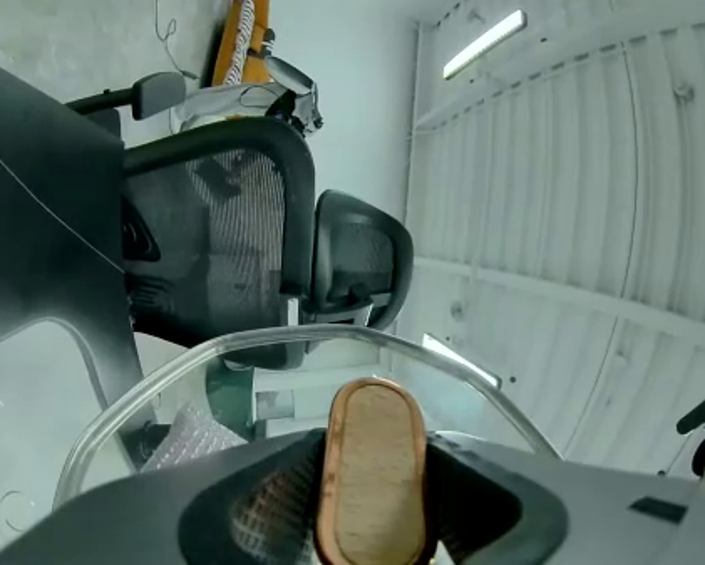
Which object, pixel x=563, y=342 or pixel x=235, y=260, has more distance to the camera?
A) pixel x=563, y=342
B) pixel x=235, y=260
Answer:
A
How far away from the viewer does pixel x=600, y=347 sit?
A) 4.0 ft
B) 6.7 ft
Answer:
A
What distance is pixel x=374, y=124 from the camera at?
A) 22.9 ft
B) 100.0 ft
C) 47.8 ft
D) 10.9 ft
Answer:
D
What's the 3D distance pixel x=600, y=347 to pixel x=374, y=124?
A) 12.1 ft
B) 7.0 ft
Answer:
A
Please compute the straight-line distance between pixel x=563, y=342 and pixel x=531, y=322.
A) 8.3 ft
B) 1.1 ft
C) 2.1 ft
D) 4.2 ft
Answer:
B
